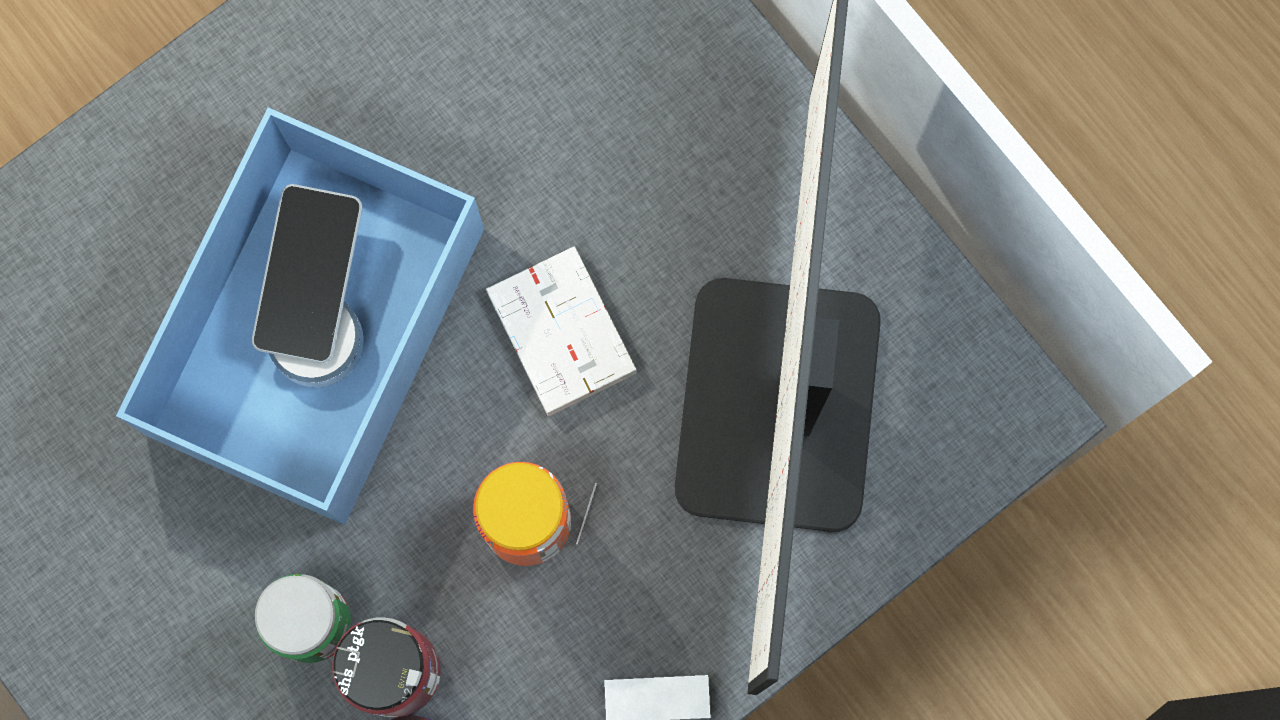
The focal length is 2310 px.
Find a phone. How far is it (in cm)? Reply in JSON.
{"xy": [307, 273], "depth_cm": 206.1}
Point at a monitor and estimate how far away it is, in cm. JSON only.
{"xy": [750, 386], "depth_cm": 209.1}
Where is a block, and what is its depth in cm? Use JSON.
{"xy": [658, 698], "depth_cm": 203.3}
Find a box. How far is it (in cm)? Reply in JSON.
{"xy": [561, 331], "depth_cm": 208.7}
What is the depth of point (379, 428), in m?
2.040
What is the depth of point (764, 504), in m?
2.072
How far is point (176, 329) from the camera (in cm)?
202.4
